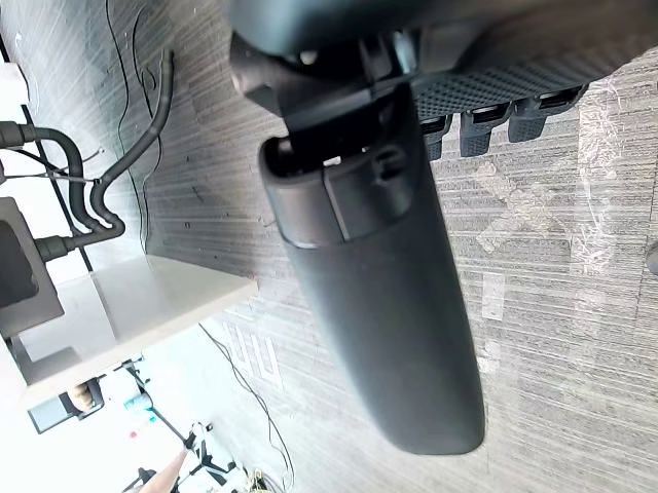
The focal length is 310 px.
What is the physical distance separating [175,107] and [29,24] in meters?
1.345

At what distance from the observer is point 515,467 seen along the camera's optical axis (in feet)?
2.415

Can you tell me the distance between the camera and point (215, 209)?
3.352 ft

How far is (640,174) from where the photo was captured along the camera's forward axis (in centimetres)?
50.1

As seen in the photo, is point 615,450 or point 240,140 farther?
point 240,140

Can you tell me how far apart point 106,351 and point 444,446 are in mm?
933

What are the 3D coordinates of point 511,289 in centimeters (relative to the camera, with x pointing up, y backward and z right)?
(-8.0, -64.7, 36.5)

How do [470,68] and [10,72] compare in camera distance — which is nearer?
[470,68]

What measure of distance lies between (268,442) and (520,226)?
3.812ft

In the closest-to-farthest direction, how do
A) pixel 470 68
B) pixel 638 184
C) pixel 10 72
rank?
pixel 470 68
pixel 638 184
pixel 10 72

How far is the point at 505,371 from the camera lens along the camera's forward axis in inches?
27.40

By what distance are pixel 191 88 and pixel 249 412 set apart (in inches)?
45.71

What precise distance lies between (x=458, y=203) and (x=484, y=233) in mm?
82

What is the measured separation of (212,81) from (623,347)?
114.7 cm

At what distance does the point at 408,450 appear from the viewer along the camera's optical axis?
0.071m

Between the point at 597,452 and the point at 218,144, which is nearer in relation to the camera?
the point at 597,452

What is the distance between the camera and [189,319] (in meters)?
0.888

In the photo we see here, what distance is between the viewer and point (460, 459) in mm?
806

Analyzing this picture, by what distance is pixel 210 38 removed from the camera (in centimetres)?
84.2

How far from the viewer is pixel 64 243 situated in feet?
2.827

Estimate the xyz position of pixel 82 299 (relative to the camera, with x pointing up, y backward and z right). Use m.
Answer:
(-0.170, -1.081, -0.887)

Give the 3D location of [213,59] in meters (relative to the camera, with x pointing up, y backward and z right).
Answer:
(0.531, -0.856, -0.339)

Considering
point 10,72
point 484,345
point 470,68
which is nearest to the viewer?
point 470,68
